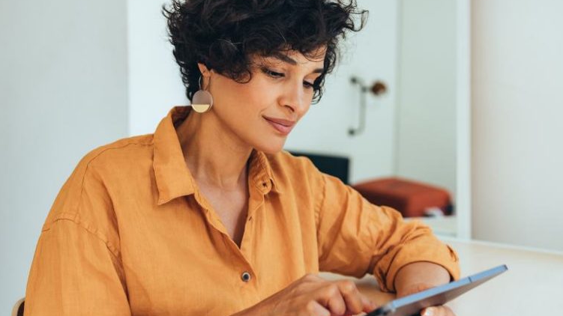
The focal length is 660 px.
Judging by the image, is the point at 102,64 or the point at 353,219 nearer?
the point at 353,219

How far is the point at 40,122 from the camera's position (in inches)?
89.7

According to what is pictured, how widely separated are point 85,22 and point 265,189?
1.09 meters

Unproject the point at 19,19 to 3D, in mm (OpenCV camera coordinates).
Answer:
(-928, -492, 2300)

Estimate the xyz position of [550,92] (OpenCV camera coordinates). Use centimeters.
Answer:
(83, -20, 205)

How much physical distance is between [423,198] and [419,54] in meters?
0.48

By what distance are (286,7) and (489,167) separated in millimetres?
1230

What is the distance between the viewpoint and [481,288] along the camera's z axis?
1.63 m

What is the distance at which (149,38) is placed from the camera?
2.08 m

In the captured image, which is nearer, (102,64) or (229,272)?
(229,272)

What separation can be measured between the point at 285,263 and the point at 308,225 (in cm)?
13

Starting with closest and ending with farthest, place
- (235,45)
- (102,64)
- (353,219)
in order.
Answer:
(235,45)
(353,219)
(102,64)

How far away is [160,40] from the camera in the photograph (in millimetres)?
2111

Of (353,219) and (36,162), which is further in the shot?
(36,162)

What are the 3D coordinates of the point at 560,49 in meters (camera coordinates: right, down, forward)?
(0.85, -0.33, 2.02)

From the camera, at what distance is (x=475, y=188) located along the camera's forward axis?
2.20m

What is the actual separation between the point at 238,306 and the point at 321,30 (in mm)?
527

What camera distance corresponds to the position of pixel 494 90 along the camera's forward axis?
84.2 inches

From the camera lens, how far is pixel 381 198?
7.54 feet

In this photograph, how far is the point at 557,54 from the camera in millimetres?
2025

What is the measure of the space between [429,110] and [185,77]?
3.57 feet

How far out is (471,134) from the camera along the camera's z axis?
2.19 metres

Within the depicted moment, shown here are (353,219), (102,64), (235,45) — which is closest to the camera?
(235,45)
